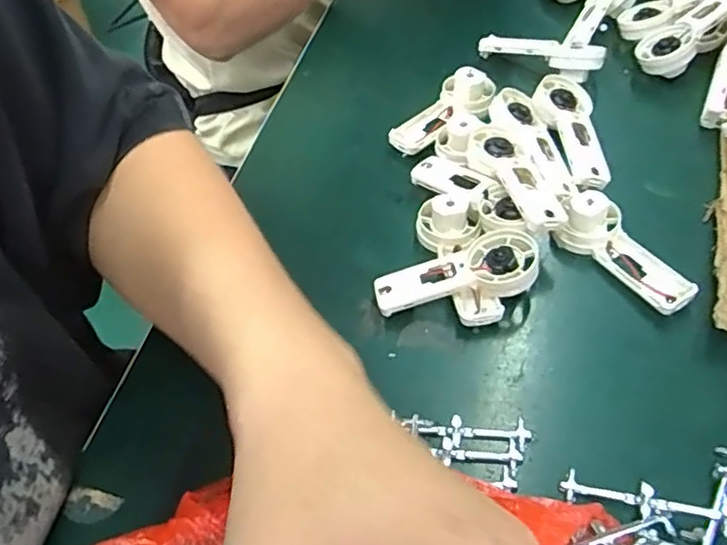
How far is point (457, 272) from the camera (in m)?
0.35
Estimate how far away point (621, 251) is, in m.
0.35
